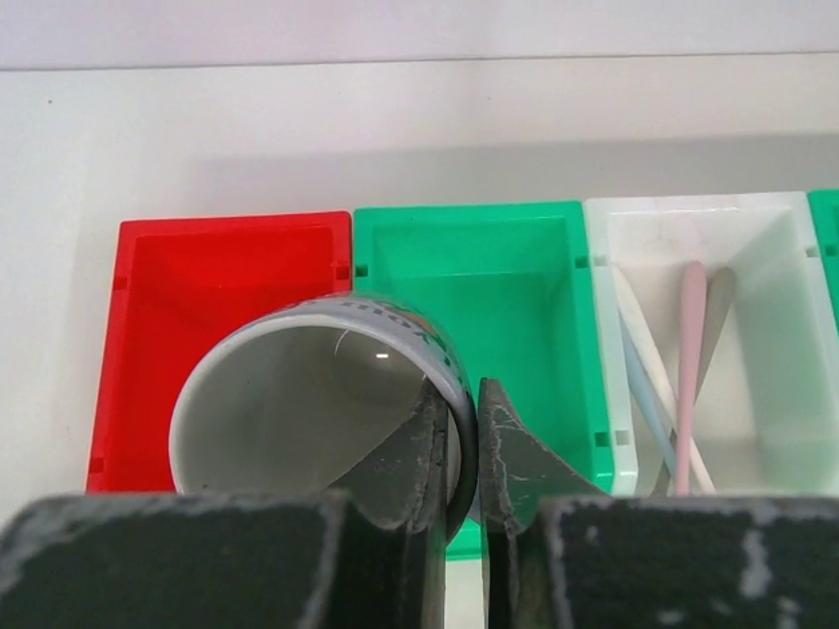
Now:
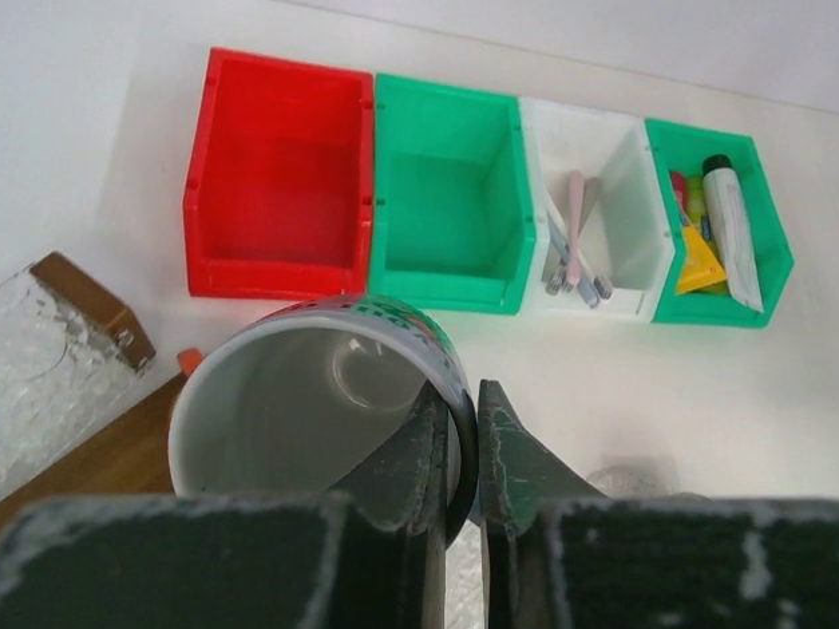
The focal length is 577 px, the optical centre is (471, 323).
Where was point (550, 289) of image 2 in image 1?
hidden
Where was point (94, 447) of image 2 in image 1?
out of view
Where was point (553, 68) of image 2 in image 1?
[656, 78]
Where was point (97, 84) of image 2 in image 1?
[41, 244]
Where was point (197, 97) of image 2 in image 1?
hidden
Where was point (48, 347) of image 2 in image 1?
out of view
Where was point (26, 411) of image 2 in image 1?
out of view
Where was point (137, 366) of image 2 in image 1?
out of view
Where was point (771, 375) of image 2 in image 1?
out of view
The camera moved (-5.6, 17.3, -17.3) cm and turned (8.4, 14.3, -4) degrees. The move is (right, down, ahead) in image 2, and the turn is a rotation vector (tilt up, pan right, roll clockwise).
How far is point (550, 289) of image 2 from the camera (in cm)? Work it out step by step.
Match in image 1: hidden, so can't triangulate
Depth by eye ≈ 44.7 cm
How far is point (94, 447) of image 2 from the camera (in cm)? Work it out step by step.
Match in image 1: out of view, so can't triangulate
Depth by eye ≈ 34.4 cm
